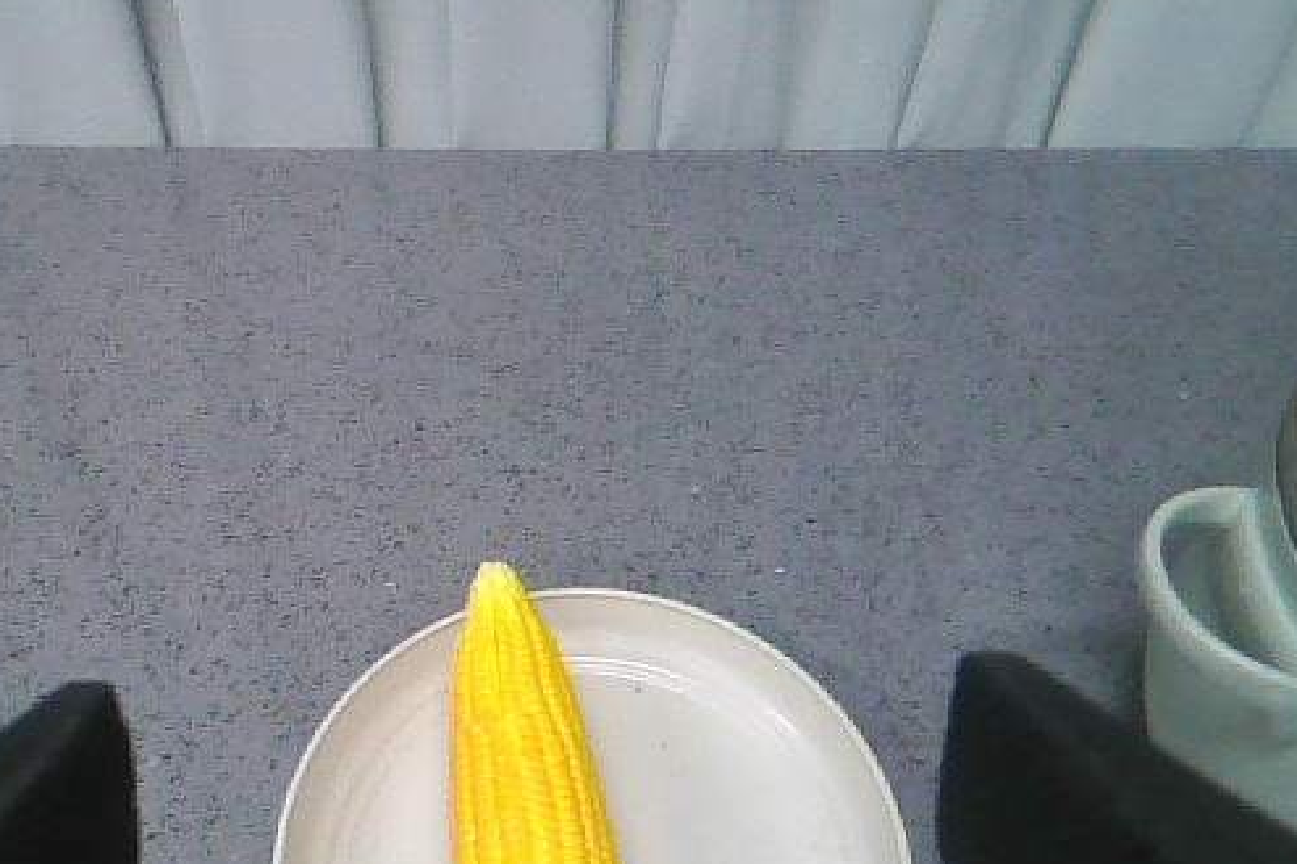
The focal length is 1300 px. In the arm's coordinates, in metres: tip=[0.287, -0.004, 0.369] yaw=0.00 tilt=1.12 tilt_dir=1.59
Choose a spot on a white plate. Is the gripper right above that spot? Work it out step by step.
White plate: pixel (749, 797)
Spot straight below the gripper: below the picture
Offset right in the picture ≈ 0.070 m
Offset up in the picture ≈ 0.145 m
Picture right, in the arm's axes = (cos(yaw), sin(yaw)) = (cos(0.00), sin(0.00)) = (1.000, 0.000)
Picture up, in the arm's axes = (-sin(yaw), cos(yaw)) = (0.000, 1.000)
Move = offset right * picture right + offset up * picture up = 0.070 * (1.000, 0.000) + 0.145 * (0.000, 1.000) = (0.070, 0.145) m
New position = tip + move = (0.287, -0.004) + (0.070, 0.145) = (0.357, 0.141) m
Length of the move = sqrt(0.070^2 + 0.145^2) = 0.161 m
Lined up (within 0.02 m)? 0.161 >= 0.02, so no
